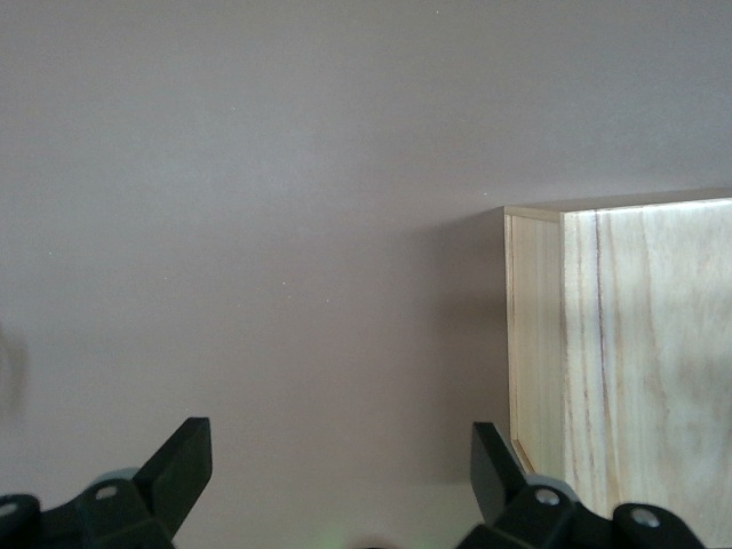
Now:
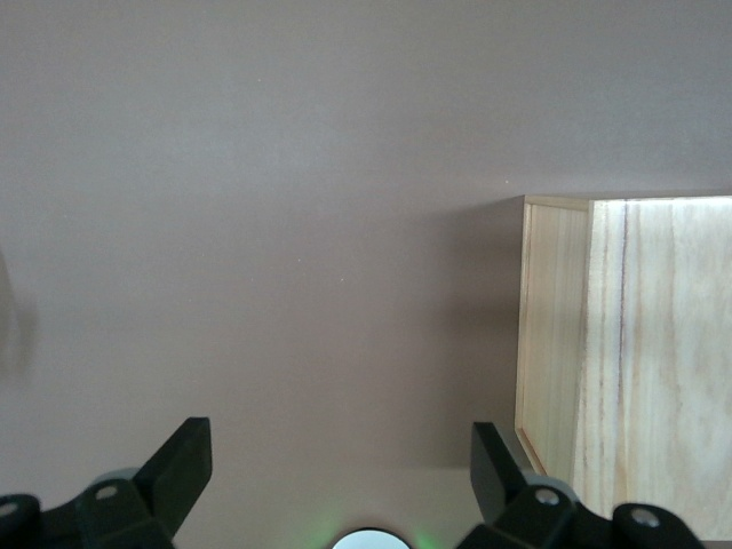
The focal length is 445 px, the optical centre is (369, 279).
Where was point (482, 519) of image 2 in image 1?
on the gripper
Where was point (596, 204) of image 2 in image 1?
[566, 216]
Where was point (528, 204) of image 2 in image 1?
[508, 215]
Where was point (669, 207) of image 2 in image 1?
[639, 215]
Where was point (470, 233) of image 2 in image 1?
[453, 247]
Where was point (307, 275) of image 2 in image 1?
[293, 297]
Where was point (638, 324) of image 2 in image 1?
[618, 333]
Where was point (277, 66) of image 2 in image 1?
[251, 94]
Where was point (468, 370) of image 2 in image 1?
[460, 383]
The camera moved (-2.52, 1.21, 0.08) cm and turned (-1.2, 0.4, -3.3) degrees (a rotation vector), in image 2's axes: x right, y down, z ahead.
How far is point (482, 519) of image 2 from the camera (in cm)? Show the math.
Same point in image 1: it moves with the camera, so can't triangulate
Depth by eye ~ 69.4 cm
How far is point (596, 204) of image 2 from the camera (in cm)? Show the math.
Same point in image 1: (566, 216)
Lens distortion: small
With the camera's turn undone = (566, 216) rotated by (1.2, -0.4, 3.3) degrees = (566, 218)
Parallax in x = 566 - 596 = -30 px
Pixels from centre = 566 - 369 = 197 px
Depth = (focal length * move right - pixels from centre * move ahead) / parallax = (445 * (-2.52) - 197 * 0.08) / (-30) = (-1121.4 - 15.76) / (-30) = -1137.16 / (-30) = 37.9 cm
